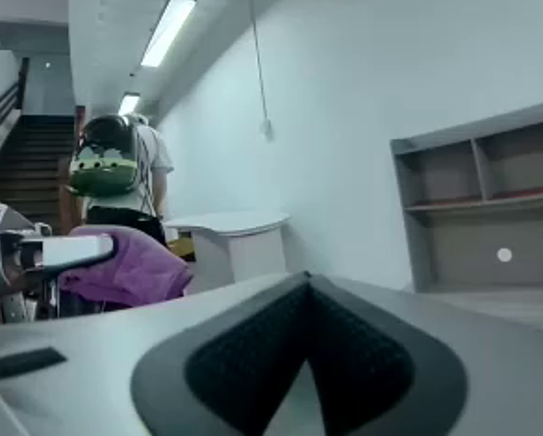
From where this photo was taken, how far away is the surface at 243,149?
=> Roughly 2.12 m.
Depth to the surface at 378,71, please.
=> Roughly 1.05 m from the viewpoint.
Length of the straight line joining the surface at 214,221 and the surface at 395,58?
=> About 1.38 m, straight-line.
